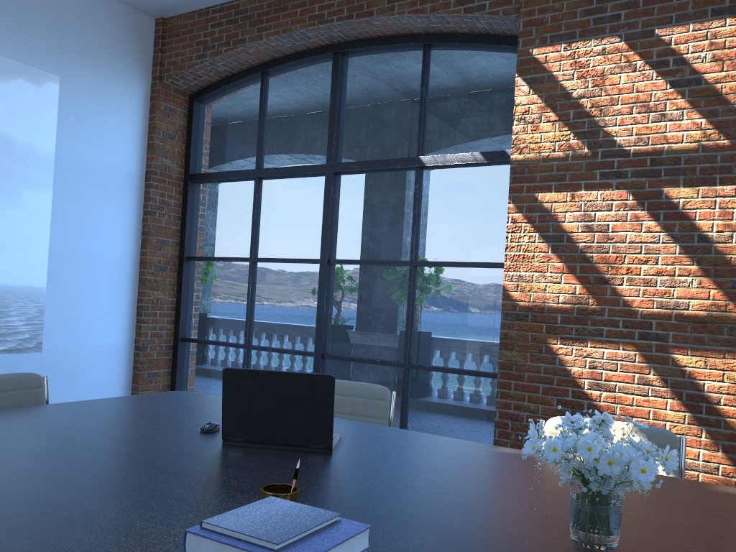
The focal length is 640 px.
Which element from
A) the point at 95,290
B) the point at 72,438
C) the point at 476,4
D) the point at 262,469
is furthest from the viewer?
the point at 95,290

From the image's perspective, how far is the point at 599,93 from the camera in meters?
4.03

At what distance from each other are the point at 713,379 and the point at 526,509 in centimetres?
248

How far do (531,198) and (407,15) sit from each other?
5.87 feet

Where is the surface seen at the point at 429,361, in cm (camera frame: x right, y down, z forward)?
(49, 48, 511)

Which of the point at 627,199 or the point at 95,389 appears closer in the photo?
the point at 627,199

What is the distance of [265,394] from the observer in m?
2.18

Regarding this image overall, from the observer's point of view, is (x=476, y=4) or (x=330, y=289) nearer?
(x=476, y=4)

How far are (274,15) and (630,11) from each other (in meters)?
2.96

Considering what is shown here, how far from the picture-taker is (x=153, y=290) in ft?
20.6

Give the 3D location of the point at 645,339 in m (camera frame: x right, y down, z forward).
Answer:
(1.67, 0.23, 3.84)

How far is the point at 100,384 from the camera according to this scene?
5.93 m

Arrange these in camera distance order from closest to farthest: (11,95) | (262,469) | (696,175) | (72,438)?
(262,469) < (72,438) < (696,175) < (11,95)

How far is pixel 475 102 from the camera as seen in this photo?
16.4 ft

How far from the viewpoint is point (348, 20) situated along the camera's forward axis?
510 cm

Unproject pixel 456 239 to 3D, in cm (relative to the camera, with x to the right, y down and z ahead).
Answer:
(69, -49, 503)

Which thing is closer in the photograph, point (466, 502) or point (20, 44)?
point (466, 502)

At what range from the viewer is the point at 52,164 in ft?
17.8

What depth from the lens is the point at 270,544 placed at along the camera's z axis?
1.08 meters

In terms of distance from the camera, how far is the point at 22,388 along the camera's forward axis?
2903 millimetres

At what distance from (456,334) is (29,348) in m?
3.54

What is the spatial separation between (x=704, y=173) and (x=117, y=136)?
4.91 m

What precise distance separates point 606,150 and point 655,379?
1444 mm
